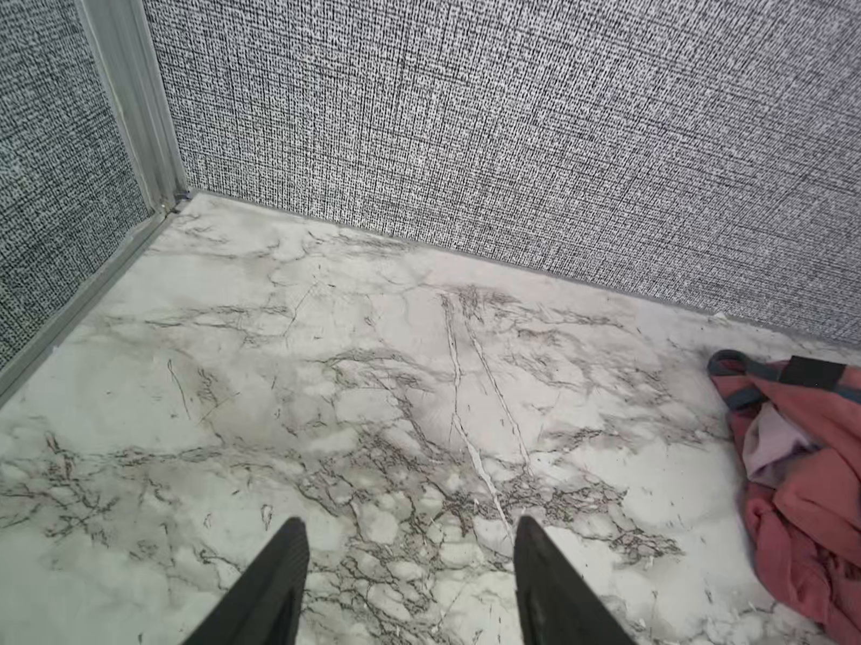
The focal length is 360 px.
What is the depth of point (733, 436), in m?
0.395
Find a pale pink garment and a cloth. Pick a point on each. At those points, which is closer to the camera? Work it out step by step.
Pale pink garment: at (777, 442), depth ~ 34.9 cm
Cloth: at (828, 527), depth ~ 30.8 cm
Compare the depths: 30.8 < 34.9
Closer to the camera: cloth
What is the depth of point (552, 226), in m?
0.505
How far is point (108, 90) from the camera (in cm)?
39.3
